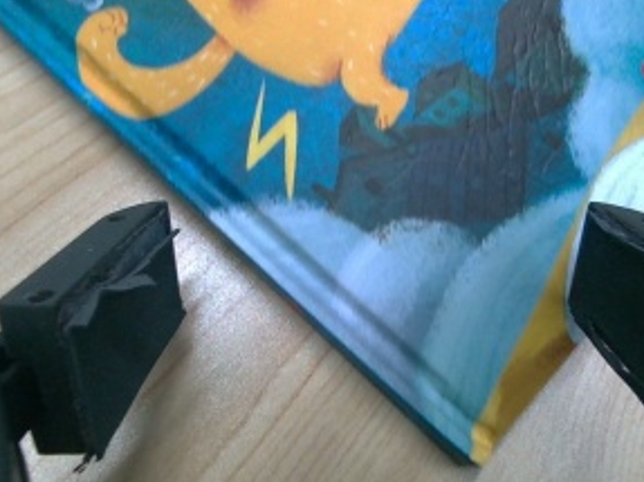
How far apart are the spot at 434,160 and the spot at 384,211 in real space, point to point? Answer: 19 millimetres
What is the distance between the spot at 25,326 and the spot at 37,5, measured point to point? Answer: 109 millimetres
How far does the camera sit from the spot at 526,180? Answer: 113 millimetres
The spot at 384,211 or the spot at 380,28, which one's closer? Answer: the spot at 384,211
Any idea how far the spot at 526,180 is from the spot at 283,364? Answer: 70 millimetres
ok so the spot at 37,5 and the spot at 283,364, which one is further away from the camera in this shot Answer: the spot at 37,5
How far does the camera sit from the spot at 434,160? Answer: 115 millimetres
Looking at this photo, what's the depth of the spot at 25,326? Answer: 63 millimetres
